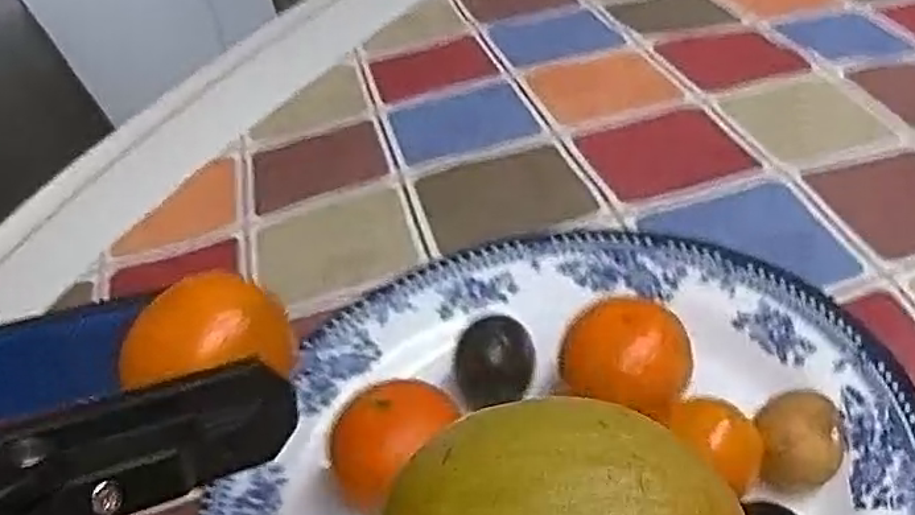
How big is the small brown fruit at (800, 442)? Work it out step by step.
Real span ≈ 2.9 cm
Edges: (794, 391), (808, 495)
Span in the image = √((808 − 794)² + (495 − 391)²) = 105 px
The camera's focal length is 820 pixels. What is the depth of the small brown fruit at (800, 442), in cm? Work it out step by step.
Depth = focal length × real span / span in the image = 820 × 2.9 / 105 = 22.6 cm
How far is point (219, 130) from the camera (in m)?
0.437
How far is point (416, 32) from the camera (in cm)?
49.8
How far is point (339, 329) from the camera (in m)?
0.280
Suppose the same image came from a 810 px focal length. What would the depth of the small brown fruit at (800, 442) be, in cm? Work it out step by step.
Depth = focal length × real span / span in the image = 810 × 2.9 / 105 = 22.4 cm
